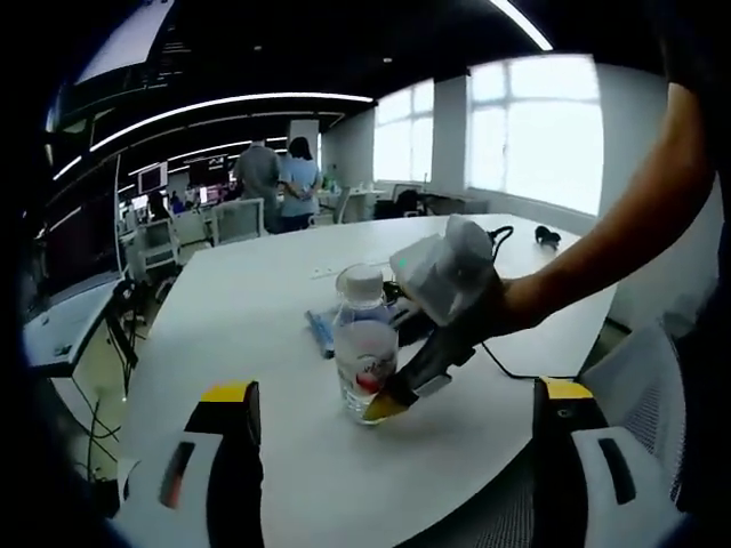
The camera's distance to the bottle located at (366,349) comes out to 19.5 centimetres.
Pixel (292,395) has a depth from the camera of 27.2 centimetres.
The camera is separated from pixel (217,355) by 31.7 centimetres.
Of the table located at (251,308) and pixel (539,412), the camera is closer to pixel (539,412).
